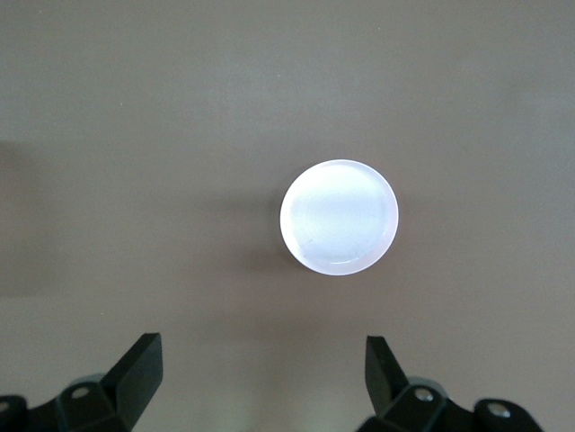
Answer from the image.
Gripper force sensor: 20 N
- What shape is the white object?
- Round, like a disc.
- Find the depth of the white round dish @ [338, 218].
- 558 millimetres.
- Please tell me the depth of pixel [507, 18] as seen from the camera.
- 502 millimetres.
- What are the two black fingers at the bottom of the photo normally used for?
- They are used to grip and pick up objects.
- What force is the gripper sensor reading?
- The gripper force sensor reads 20 N.
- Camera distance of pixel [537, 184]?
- 552 millimetres.
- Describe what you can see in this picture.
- A white, round, dish-like object sits on a plain greyish surface, with two black gripper fingers at the bottom of the view.
